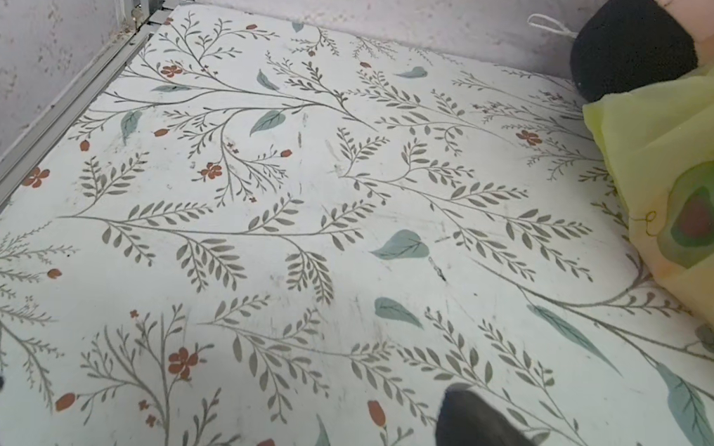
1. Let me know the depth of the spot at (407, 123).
34cm
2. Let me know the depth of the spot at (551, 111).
38cm
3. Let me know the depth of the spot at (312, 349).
22cm
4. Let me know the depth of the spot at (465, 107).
36cm
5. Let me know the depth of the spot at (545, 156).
34cm
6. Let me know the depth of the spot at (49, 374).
19cm
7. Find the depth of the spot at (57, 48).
33cm
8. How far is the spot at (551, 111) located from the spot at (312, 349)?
25cm
